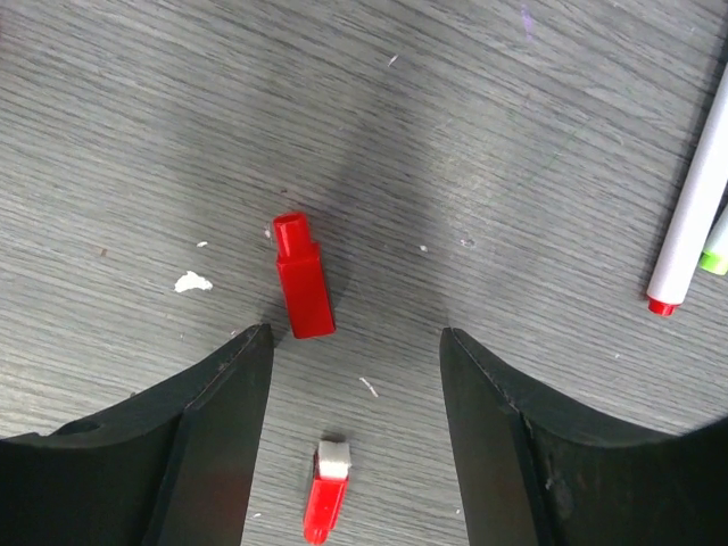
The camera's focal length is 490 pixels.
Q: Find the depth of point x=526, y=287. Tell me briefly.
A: Looks like 5.9 inches.
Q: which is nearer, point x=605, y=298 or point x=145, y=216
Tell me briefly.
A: Pretty sure it's point x=145, y=216.
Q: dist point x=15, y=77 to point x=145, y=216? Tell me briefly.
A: Approximately 1.7 inches.
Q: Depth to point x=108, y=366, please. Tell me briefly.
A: Somewhere near 6.0 inches.
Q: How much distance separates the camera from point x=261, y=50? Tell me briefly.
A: 4.7 inches, roughly.
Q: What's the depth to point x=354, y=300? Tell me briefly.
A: Approximately 5.8 inches.
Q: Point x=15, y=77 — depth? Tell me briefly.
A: Somewhere near 4.6 inches.
